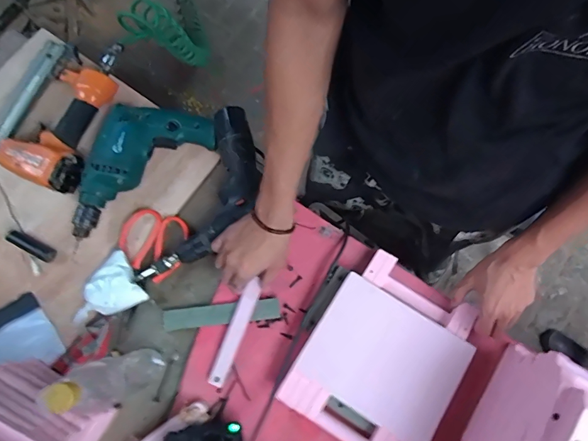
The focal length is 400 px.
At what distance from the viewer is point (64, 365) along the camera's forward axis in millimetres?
635

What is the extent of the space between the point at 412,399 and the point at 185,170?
1.592ft

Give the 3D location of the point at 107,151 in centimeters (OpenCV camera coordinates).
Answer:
(-26.6, -10.0, 63.2)

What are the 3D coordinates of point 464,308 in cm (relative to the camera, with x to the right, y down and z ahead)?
(24.9, 12.8, 56.2)

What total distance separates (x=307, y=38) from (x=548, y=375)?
0.45 m

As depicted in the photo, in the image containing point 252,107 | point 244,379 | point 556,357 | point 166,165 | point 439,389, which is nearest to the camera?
point 556,357

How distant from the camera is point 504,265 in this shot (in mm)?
495

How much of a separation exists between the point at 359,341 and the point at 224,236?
0.782 ft

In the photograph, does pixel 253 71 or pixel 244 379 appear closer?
pixel 244 379

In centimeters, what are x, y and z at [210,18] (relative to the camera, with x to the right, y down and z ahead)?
(-29.7, -74.3, 154.2)

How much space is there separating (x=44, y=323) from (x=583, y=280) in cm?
142.7

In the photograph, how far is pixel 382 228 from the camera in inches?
45.03

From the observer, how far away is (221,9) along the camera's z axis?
155.2cm

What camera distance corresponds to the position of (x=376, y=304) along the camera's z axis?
1.905 feet

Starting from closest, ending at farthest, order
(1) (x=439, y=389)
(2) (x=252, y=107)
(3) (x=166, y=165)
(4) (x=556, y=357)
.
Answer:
(4) (x=556, y=357)
(1) (x=439, y=389)
(3) (x=166, y=165)
(2) (x=252, y=107)

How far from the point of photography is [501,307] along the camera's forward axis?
0.50 m

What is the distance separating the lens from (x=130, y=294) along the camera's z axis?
0.63 m

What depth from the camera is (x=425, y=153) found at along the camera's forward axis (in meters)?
0.40

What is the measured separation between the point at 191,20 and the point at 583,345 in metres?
1.73

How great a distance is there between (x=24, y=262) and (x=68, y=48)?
354 millimetres

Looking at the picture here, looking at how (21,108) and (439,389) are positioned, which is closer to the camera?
(439,389)

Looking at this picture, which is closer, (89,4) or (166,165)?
(166,165)

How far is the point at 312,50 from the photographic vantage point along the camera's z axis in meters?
0.40
